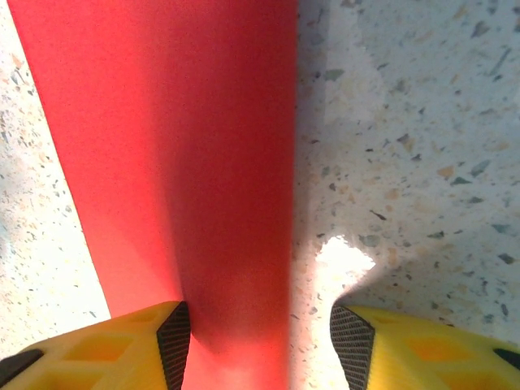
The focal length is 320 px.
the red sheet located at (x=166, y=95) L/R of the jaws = Left
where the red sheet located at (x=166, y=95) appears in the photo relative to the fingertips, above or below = Above
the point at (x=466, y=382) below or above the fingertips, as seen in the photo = Below
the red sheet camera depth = 79 millimeters
